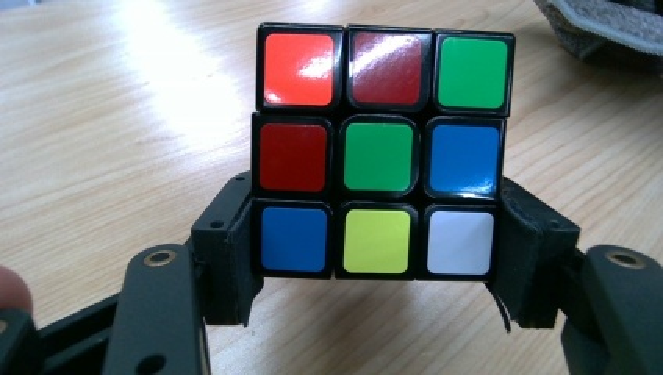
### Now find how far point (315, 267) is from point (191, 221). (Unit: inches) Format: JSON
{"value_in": 3.5}

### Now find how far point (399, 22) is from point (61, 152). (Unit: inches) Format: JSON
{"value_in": 10.3}

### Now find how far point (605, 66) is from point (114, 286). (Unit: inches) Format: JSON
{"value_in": 13.0}

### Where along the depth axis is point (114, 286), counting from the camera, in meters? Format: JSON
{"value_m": 0.132}

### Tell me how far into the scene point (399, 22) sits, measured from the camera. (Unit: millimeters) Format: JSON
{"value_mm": 289}

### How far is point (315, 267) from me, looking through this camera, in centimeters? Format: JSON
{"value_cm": 8.6}

